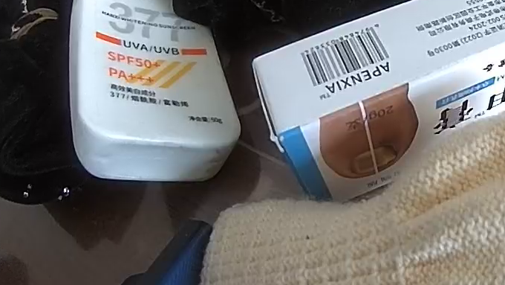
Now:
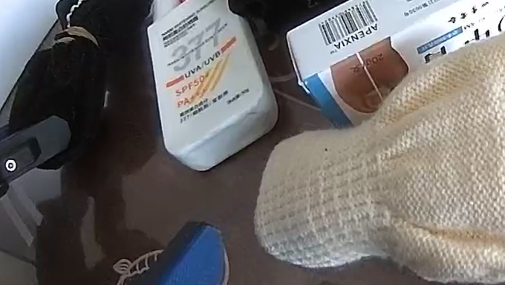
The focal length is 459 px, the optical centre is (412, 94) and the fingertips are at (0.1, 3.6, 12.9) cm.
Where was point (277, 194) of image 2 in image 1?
out of view
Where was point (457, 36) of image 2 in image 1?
[485, 89]
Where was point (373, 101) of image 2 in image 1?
[362, 165]
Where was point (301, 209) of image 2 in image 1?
out of view
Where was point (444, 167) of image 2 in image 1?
out of view
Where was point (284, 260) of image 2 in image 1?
out of view
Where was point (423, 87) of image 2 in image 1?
[466, 163]
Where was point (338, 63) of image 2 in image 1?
[331, 114]
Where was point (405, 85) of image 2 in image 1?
[433, 156]
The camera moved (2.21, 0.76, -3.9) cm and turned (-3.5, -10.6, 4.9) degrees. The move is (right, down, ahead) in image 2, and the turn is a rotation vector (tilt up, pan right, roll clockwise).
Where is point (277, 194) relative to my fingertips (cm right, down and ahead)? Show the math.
Same point in image 1: out of view, so can't triangulate
Depth by eye ≈ 12.9 cm
Right of the camera ≈ -4.0 cm
Down from the camera ≈ 3.0 cm
Offset = (right, down, depth) - fingertips = (-4.0, 3.0, 12.9) - (0.1, 3.6, 12.9) = (-4.1, -0.6, 0.0) cm
Would closing now pinch that exact spot? maybe
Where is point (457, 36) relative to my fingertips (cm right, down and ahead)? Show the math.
Same point in image 1: (485, 89)
Lens distortion: small
With the camera's turn undone = (485, 89) rotated by (3.5, 10.6, -4.9) degrees = (574, 50)
Parallax in x = 574 - 457 = 117 px
Pixels from centre = 574 - 412 = 162 px
Depth = (focal length × move right - pixels from centre × move ahead) / parallax = (459 × 2.21 - 162 × (-3.9)) / 117 = (1014.39 - (-631.8)) / 117 = 1646.19 / 117 = 14.1 cm
Right of the camera = (x - centre x) × depth / focal length = (457 - 412) × 14.1 / 459 = 1.4 cm
Down from the camera = (y - centre y) × depth / focal length = (36 - 94) × 14.1 / 459 = -1.8 cm
Offset = (right, down, depth) - fingertips = (1.4, -1.8, 14.1) - (0.1, 3.6, 12.9) = (1.3, -5.4, 1.2) cm
Would closing now pinch that exact spot? no
